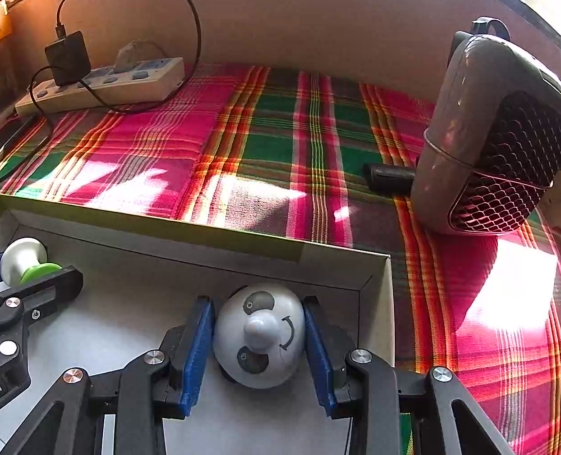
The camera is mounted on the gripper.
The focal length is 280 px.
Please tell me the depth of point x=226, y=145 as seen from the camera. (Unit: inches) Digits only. 8.0
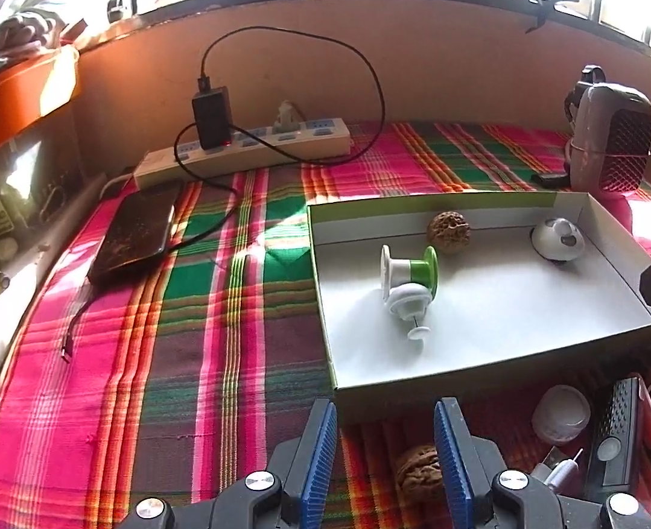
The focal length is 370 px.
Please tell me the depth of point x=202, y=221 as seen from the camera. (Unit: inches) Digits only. 12.8
